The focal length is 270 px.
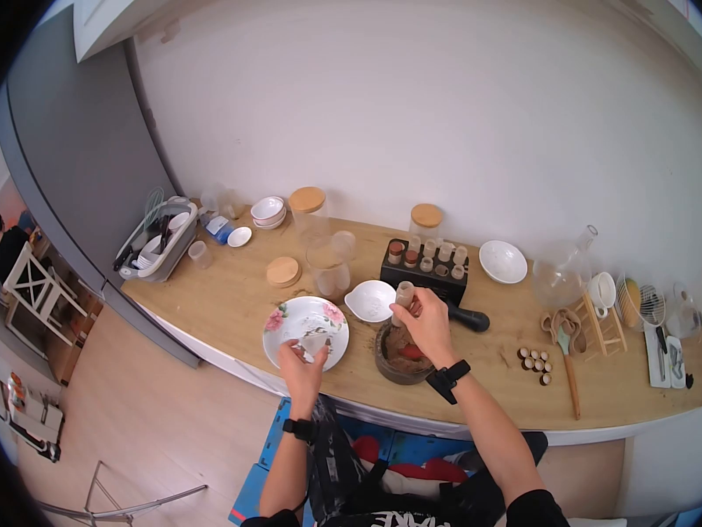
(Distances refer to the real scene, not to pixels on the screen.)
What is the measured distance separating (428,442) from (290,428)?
83.1 centimetres

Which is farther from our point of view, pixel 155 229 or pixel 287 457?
pixel 155 229

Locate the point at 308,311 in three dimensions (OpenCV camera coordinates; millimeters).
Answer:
(-104, 116, 643)

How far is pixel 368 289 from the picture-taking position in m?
0.660

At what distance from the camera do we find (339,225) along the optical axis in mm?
843

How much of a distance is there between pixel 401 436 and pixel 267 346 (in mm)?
738

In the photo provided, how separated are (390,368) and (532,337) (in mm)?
395

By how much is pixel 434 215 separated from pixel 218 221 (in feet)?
2.289

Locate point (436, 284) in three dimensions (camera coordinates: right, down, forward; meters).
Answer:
(0.200, 0.048, 0.610)

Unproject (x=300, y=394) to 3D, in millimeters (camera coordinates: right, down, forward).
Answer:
(-88, 216, 407)

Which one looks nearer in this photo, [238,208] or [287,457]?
[287,457]

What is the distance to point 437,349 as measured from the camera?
0.379 metres

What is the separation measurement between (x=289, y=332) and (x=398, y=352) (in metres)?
0.267

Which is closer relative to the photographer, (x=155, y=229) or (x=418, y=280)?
(x=418, y=280)

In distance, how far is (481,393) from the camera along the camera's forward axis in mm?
320

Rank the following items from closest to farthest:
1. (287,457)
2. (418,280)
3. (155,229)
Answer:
(287,457), (418,280), (155,229)

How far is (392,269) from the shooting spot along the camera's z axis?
2.105 ft

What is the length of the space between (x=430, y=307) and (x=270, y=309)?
0.437 metres

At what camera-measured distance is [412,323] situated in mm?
421

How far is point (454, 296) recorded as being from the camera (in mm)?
613

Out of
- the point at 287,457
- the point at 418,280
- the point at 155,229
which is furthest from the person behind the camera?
the point at 155,229

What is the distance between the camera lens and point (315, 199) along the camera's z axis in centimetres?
71.1

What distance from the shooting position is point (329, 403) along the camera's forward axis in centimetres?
61.4
